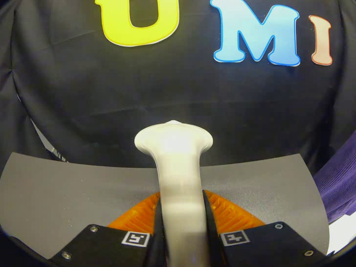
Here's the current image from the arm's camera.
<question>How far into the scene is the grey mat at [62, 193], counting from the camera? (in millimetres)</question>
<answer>Close to 163 millimetres.</answer>
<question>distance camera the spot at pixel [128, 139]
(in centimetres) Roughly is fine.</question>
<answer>It's 72 centimetres away.</answer>
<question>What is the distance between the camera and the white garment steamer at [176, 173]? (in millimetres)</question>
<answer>That's 133 millimetres.</answer>
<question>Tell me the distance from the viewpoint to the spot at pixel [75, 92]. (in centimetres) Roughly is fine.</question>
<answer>It's about 51 centimetres away.</answer>
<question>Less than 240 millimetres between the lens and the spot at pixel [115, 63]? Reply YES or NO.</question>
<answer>NO.</answer>
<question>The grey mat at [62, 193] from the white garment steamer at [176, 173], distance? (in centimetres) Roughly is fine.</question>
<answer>The distance is about 17 centimetres.</answer>
